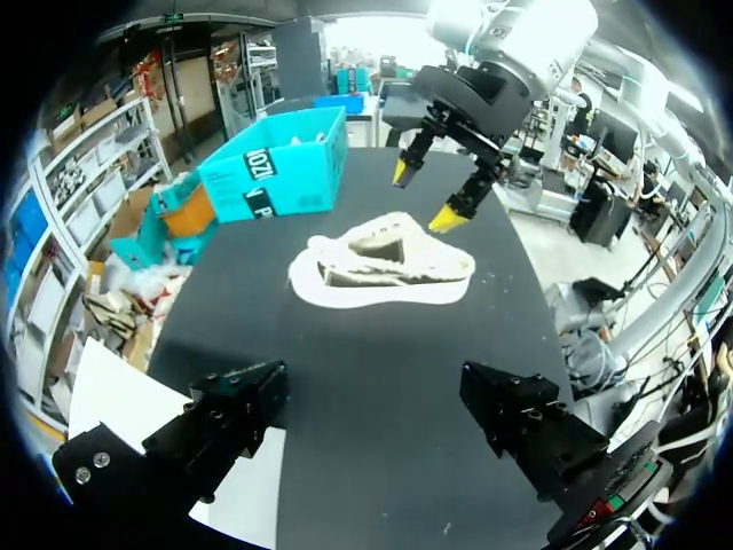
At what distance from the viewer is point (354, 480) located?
201 millimetres

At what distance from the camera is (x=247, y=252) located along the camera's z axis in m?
0.423

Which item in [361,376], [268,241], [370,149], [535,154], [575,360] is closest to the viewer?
[361,376]

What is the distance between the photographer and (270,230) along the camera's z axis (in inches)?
18.12

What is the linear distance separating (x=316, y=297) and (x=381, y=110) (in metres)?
1.374

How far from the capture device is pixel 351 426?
244 mm

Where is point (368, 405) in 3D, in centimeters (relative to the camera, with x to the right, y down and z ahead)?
(-0.7, 14.5, 26.1)

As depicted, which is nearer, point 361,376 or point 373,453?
point 373,453

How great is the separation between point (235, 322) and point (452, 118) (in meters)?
0.392

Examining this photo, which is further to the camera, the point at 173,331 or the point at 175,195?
the point at 175,195

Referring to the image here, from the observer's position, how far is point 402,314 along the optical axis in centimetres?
33.9

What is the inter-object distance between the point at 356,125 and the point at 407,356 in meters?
1.382

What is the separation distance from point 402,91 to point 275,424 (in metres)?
2.272

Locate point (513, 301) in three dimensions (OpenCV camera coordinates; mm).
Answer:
(227, 33, 346)

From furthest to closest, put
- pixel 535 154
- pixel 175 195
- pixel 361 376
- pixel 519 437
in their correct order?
pixel 535 154, pixel 175 195, pixel 361 376, pixel 519 437

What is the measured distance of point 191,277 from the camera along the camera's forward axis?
0.386 meters

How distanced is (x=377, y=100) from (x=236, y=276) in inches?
73.87

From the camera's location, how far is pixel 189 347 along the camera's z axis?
295mm

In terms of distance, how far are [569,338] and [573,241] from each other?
1.344 meters

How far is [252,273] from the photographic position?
1.283ft

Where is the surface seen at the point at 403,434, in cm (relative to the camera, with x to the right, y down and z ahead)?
(3.4, 17.5, 23.7)

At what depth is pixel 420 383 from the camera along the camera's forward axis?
10.87 inches

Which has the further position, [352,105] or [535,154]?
[535,154]
